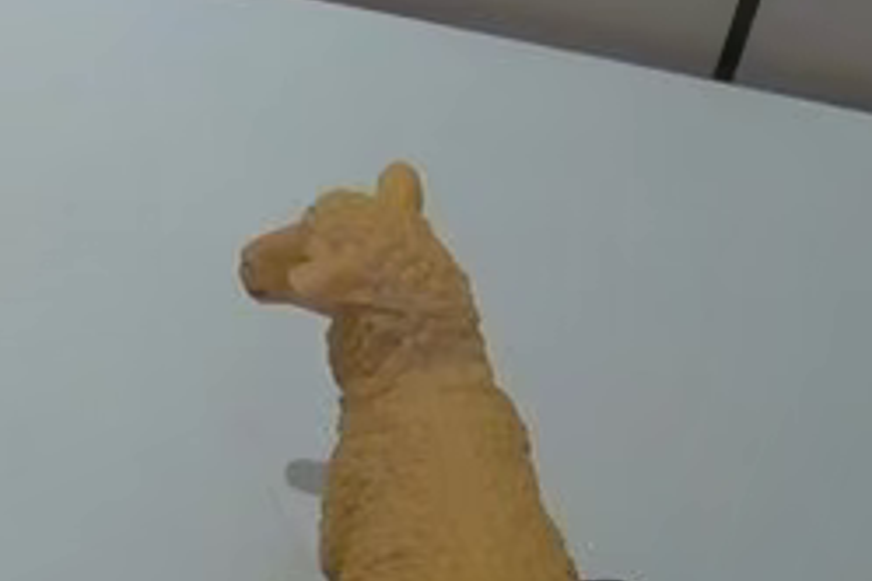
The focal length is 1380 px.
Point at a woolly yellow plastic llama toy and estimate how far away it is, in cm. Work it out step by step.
Location: (428, 488)
Endpoints: (324, 563), (555, 521)
Size in pixels = √((555 - 324)² + (563 - 521)²) = 235 px
True size ≈ 2.8 cm
Depth = focal length · true size / size in pixels = 1380 · 2.8 / 235 = 16.4 cm
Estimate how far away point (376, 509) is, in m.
0.16
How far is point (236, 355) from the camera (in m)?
0.23
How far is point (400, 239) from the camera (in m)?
0.16
